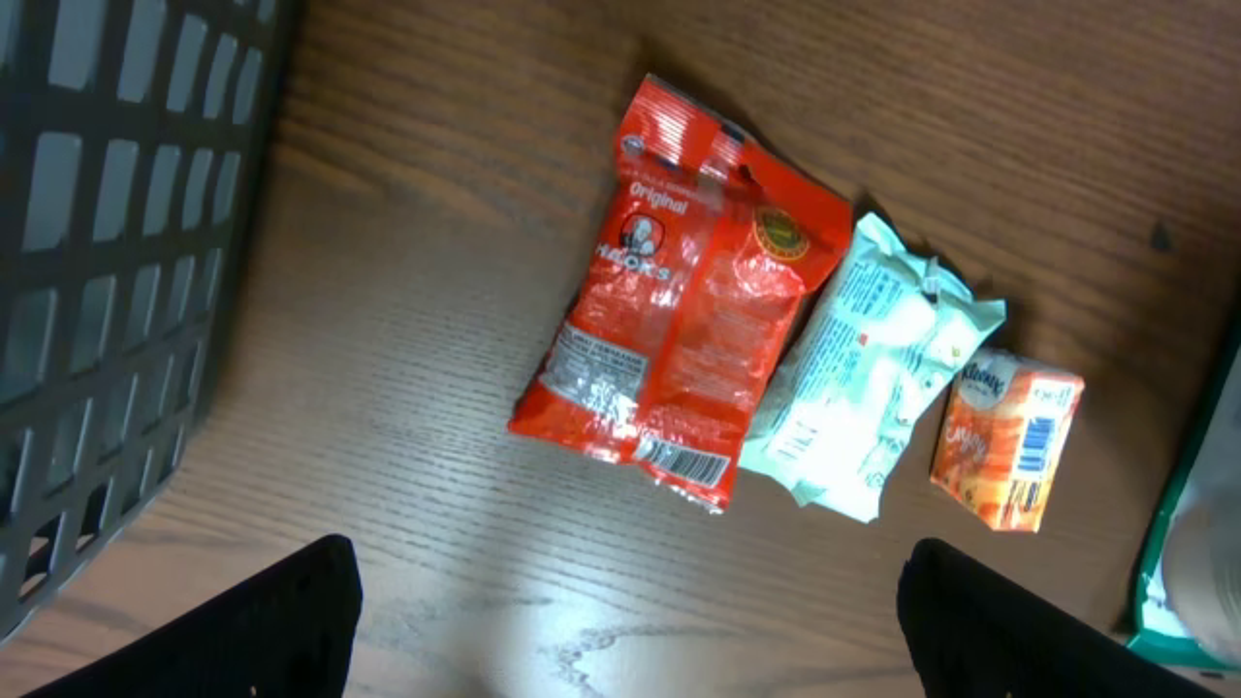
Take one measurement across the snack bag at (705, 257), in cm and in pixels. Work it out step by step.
Real size ≈ 15.1 cm
Endpoints: (626, 461), (752, 138)
Size in the image = sqrt((752 - 626)^2 + (461 - 138)^2) = 347 px
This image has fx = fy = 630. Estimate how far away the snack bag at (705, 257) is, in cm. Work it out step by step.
Distance = focal length * real size / size in the image = 630 * 15.1 / 347 = 27.4 cm
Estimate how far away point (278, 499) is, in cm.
30.3
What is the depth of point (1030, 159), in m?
0.296
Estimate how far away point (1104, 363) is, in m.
0.322
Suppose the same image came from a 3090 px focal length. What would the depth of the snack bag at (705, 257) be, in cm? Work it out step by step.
Distance = focal length * real size / size in the image = 3090 * 15.1 / 347 = 134.5 cm
